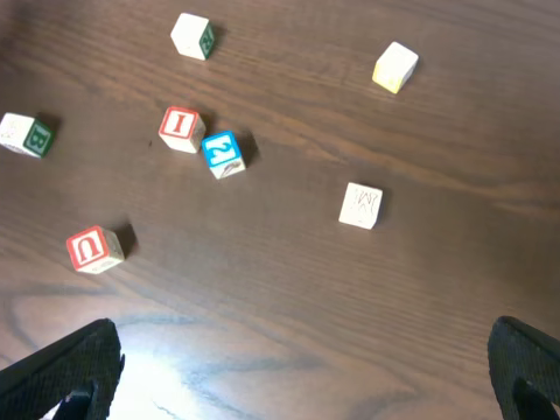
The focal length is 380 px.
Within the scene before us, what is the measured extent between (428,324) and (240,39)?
34.4 cm

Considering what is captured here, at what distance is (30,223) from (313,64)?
1.054 ft

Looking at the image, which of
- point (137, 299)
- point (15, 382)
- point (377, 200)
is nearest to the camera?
point (15, 382)

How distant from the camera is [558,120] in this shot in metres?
0.36

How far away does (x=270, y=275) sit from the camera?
34.1 cm

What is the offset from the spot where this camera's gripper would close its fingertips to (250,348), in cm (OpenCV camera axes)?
(-3.0, 8.4, 23.1)

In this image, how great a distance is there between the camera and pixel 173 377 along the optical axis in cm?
32.5

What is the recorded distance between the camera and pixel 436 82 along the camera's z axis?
1.247ft

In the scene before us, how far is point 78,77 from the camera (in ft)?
1.36

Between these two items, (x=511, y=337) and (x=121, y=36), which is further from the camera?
(x=121, y=36)

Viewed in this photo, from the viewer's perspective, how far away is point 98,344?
92mm

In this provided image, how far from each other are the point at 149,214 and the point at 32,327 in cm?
14.2

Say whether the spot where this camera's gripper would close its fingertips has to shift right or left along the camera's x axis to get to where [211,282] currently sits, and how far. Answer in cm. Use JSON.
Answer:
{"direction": "left", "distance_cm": 6.5}

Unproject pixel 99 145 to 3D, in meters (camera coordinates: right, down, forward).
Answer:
(-0.181, -0.066, 0.390)

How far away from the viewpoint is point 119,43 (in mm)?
422

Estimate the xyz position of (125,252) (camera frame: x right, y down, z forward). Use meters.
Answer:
(-0.143, 0.039, 0.358)

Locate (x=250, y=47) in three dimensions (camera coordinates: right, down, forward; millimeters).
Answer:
(-31, -175, 408)

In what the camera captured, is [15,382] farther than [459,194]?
No

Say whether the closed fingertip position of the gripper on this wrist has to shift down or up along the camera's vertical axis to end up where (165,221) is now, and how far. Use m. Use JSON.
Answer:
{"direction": "up", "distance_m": 0.024}

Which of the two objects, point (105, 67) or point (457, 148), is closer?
point (457, 148)

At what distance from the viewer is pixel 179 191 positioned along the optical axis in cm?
36.9

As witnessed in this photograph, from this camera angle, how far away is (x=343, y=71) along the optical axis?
15.39 inches

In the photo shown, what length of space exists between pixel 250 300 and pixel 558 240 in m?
0.28

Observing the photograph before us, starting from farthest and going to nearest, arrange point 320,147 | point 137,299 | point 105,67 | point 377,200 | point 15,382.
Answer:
point 105,67 → point 320,147 → point 137,299 → point 377,200 → point 15,382

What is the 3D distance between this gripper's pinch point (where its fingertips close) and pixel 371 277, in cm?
25.2

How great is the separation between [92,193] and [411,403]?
1.135ft

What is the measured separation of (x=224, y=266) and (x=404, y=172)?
190mm
